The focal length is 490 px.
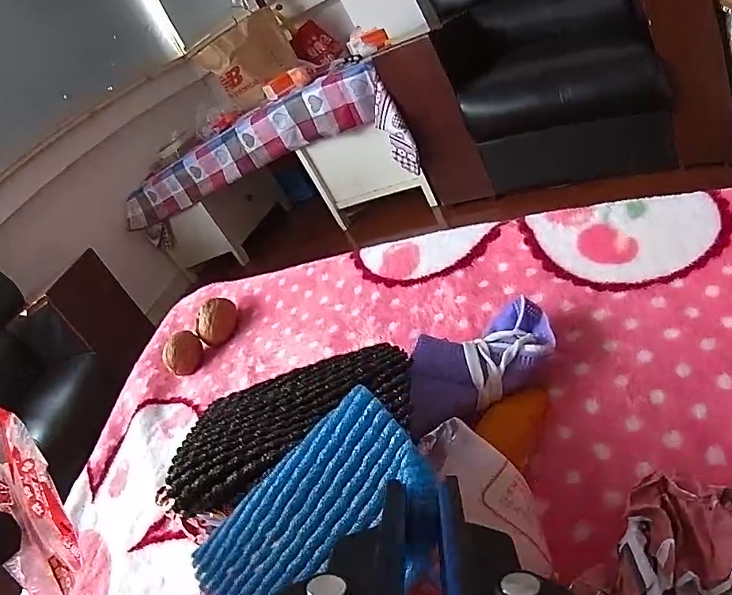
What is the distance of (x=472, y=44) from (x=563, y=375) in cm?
145.5

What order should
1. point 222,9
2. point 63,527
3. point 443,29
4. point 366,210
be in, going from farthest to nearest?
point 222,9 > point 366,210 > point 443,29 > point 63,527

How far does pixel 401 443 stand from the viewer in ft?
0.43

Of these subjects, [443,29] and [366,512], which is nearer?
[366,512]

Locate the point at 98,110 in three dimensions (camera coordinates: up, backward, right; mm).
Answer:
(866, -1824, -1194)

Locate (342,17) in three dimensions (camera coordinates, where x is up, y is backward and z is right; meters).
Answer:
(1.221, -1.864, -0.135)

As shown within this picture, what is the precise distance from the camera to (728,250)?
19.2cm

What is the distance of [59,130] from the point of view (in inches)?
65.40

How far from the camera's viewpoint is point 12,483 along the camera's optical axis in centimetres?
14.8

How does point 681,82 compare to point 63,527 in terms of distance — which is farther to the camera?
point 681,82

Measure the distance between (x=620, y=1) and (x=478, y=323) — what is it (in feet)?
4.87

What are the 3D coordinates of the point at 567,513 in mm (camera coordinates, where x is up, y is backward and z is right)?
(-75, -148, 70)

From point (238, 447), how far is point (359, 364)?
0.06m

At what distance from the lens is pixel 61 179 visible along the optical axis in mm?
1678

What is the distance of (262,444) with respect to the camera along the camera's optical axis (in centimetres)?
16.3

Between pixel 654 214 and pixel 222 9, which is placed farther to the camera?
pixel 222 9

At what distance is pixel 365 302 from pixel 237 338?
117 mm

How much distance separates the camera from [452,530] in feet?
0.30

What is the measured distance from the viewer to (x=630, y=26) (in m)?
1.15

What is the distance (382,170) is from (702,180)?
94.9 centimetres

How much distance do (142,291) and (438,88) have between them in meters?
1.47

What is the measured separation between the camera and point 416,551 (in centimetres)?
10.6

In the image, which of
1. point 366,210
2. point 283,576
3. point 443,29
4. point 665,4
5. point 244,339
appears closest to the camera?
point 283,576
